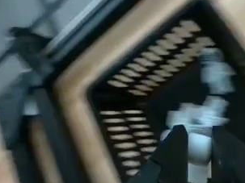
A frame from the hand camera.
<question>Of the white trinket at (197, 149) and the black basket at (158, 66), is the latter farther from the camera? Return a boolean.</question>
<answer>true</answer>
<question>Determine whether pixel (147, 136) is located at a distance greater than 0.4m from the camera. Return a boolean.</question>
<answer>false</answer>
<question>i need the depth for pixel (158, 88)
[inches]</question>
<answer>Around 8.6in.</answer>
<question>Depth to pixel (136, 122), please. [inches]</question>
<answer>It's 8.4in away.</answer>
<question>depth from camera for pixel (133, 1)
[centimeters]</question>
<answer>Looks like 24.8cm.</answer>
